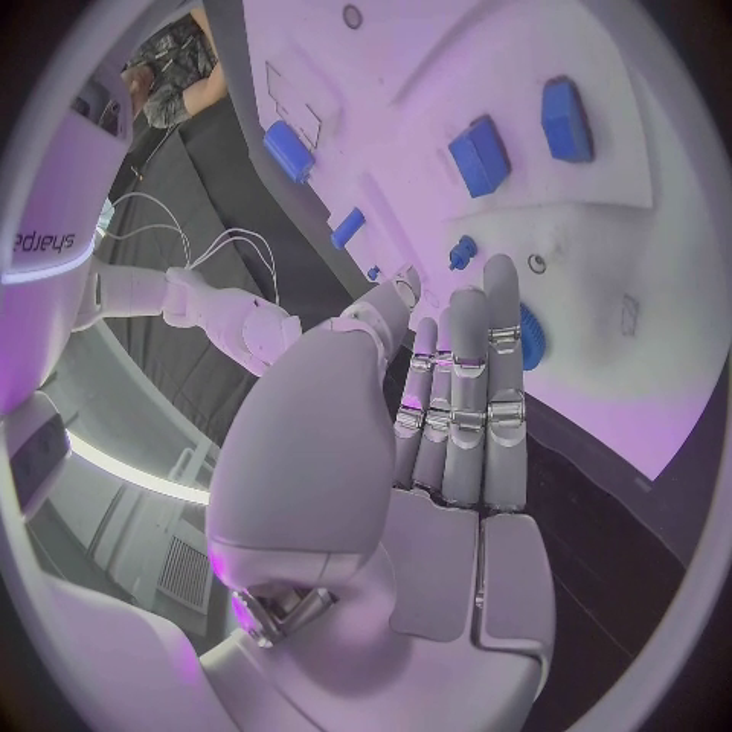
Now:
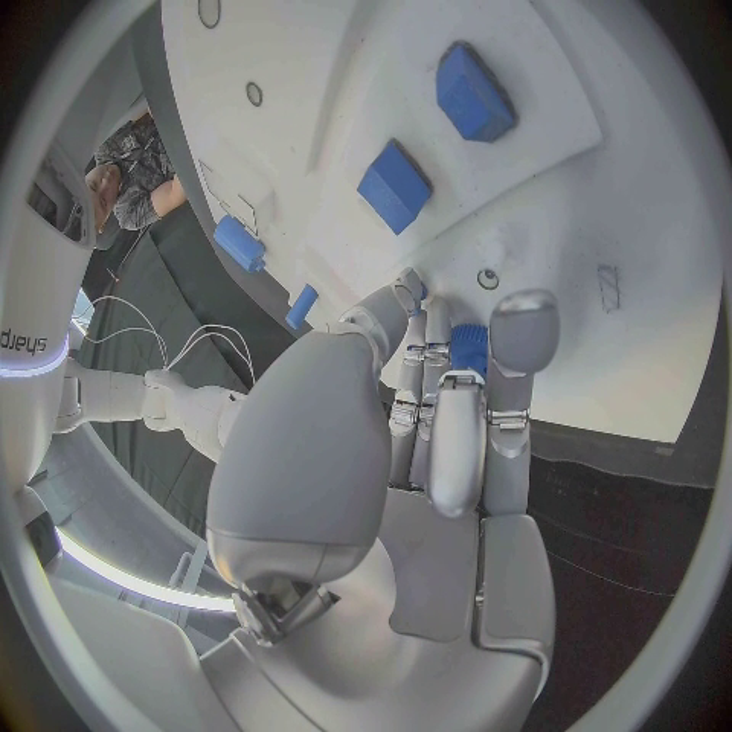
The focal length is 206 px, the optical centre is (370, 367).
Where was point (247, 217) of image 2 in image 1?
[309, 128]
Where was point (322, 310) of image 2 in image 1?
[366, 239]
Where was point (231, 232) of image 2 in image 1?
[282, 139]
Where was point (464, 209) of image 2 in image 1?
[532, 199]
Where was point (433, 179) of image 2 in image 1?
[513, 163]
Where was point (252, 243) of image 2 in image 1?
[304, 154]
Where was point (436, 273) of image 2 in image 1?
[492, 243]
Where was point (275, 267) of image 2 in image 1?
[321, 183]
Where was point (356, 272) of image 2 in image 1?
[412, 210]
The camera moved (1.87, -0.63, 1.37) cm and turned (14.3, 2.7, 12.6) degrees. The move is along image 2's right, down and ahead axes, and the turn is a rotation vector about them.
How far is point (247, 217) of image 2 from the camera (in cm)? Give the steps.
In image 1: (309, 128)
Lens distortion: too large to triangulate
Depth by eye: about 14.3 cm
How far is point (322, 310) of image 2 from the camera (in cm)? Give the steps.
In image 1: (366, 239)
Lens distortion: too large to triangulate
Depth by eye: about 23.3 cm
